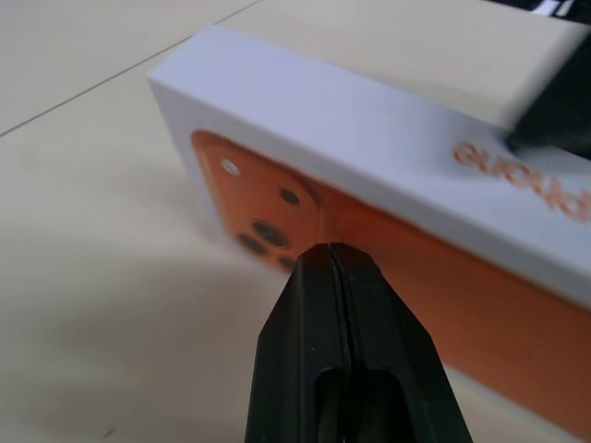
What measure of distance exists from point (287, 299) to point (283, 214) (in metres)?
0.038

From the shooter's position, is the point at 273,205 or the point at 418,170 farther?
the point at 273,205

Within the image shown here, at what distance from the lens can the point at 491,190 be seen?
0.239 feet

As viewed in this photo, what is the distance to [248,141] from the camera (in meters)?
0.091

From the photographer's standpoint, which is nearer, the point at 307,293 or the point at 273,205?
the point at 307,293

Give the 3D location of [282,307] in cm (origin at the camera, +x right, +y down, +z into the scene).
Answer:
(-0.3, 1.7, 7.2)

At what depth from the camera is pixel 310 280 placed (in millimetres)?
71

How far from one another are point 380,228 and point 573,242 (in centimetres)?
3.7

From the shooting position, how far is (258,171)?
0.321 feet

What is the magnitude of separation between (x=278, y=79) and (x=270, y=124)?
15mm

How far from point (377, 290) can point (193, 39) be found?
85 millimetres

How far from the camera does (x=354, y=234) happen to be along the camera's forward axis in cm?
9.4

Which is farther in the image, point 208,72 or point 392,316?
point 208,72

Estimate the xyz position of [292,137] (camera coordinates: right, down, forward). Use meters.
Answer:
(-0.001, -0.019, 0.083)

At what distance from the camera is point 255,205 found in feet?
0.364

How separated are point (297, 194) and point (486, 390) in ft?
0.278

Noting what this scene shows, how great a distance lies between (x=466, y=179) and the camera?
7.4 centimetres

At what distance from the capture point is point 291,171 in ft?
0.296

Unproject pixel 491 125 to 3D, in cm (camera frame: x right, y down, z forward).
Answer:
(4.4, -2.2, 8.0)

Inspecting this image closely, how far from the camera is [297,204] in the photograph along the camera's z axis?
0.099 metres
